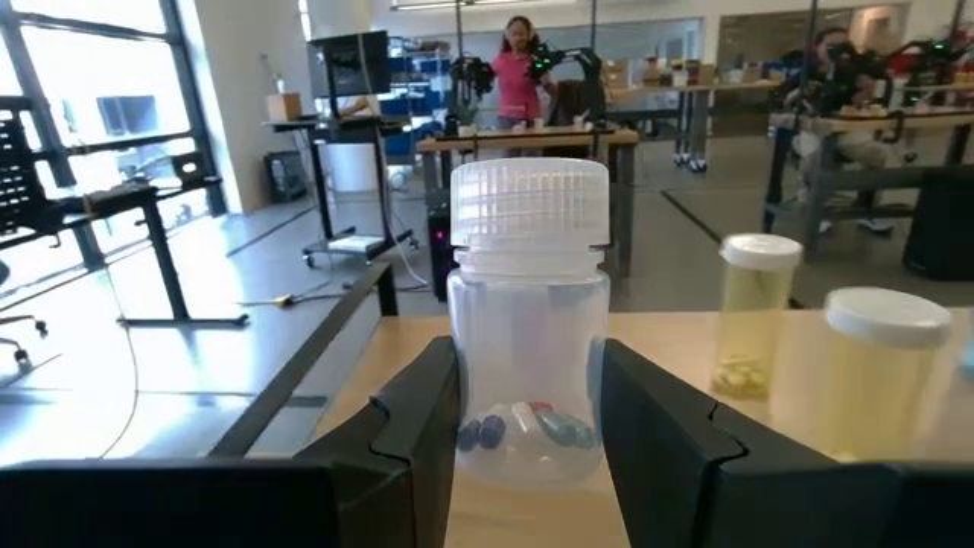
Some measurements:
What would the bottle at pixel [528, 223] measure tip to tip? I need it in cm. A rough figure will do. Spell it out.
Six centimetres.
